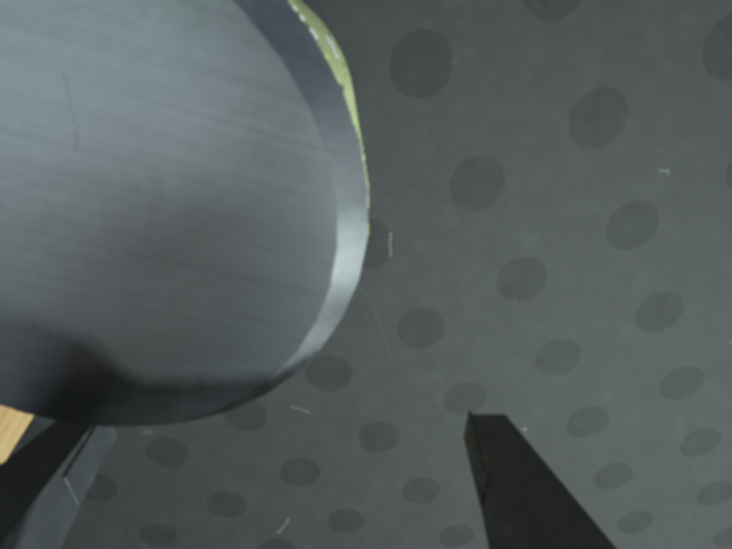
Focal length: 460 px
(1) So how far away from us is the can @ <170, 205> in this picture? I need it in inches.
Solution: Approximately 2.2 in.
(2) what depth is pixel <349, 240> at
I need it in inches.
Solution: Approximately 2.3 in.
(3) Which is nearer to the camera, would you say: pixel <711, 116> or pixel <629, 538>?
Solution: Pixel <711, 116>.
